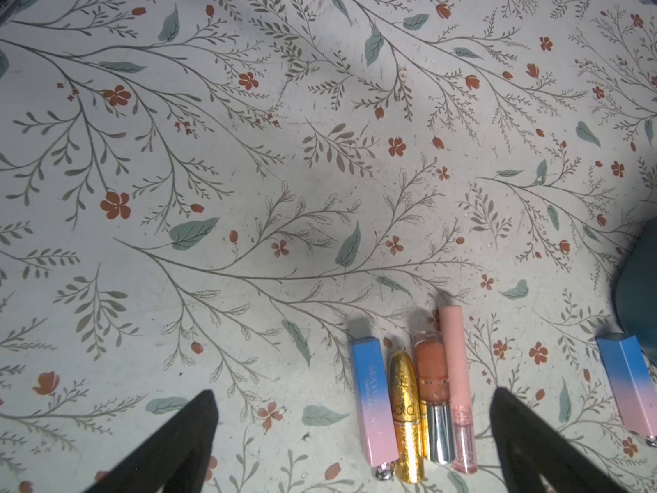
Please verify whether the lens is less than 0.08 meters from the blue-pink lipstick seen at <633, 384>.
Nope.
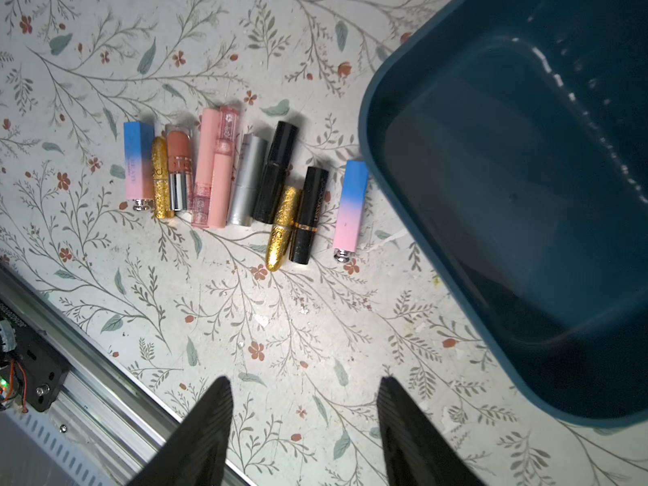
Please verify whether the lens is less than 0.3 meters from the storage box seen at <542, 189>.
Yep.
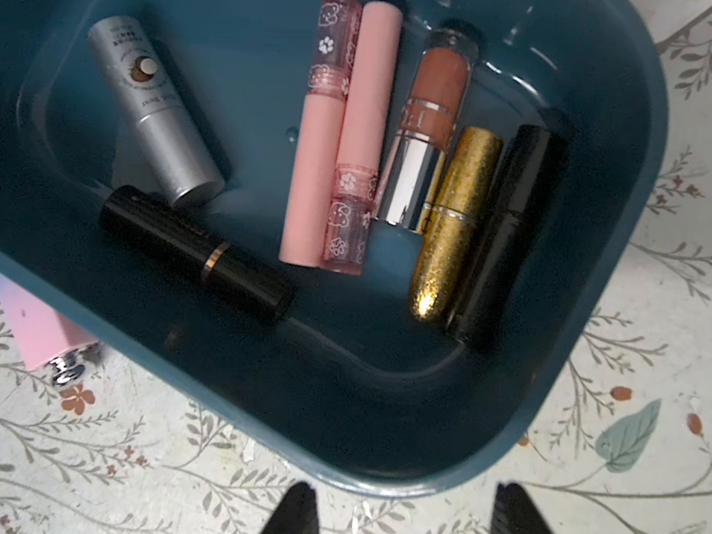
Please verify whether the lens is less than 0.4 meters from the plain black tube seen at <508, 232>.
Yep.
